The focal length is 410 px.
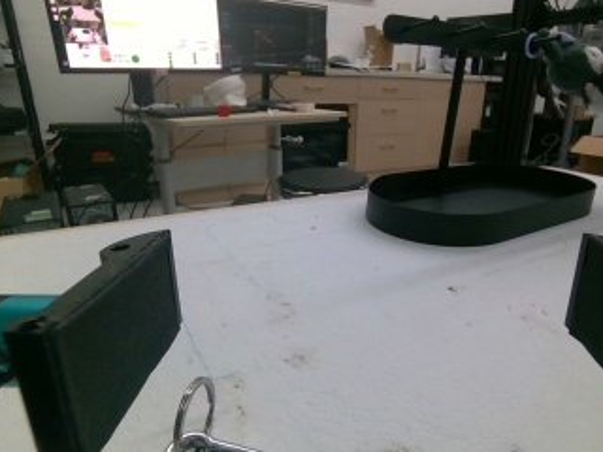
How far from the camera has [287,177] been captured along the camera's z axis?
1.435 m

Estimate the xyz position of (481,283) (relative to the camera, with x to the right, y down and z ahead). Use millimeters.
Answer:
(130, 41, 285)

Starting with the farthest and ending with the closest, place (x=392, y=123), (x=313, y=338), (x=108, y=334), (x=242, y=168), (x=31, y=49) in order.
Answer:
(x=392, y=123)
(x=31, y=49)
(x=242, y=168)
(x=313, y=338)
(x=108, y=334)

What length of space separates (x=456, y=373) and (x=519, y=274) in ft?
0.459

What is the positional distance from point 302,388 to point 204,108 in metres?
1.583

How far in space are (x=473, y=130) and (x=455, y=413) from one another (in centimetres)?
354.1

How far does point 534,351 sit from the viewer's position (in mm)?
212

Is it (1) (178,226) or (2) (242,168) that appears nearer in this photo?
(1) (178,226)

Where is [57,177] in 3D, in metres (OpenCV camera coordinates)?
(-1.367, -0.271, 2.395)

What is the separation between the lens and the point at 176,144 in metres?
2.266

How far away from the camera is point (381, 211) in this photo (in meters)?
0.379

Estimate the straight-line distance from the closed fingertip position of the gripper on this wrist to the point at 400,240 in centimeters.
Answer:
26.1

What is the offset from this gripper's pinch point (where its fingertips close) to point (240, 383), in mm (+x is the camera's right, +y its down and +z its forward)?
(-47, 67, 84)

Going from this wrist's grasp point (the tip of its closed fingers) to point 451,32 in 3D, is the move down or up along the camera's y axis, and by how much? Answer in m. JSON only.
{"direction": "up", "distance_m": 0.206}

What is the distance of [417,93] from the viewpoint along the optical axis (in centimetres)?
304.9

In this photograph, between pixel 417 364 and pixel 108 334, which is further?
pixel 417 364

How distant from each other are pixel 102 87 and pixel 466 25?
111.51 inches

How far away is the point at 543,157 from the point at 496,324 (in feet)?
12.186

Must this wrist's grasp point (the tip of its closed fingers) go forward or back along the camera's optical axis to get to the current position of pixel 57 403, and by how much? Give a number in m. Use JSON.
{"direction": "back", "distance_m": 0.054}

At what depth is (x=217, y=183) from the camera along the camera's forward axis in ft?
6.847

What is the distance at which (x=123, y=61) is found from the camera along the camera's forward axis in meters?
1.553

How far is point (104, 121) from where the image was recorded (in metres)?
2.812

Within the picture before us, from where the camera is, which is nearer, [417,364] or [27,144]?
[417,364]

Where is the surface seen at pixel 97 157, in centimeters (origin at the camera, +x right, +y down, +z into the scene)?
(-116.3, -39.4, 242.2)

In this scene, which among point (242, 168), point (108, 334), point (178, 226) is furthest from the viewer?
point (242, 168)

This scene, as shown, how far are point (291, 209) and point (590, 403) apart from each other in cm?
32.3

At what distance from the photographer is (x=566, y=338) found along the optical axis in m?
0.221
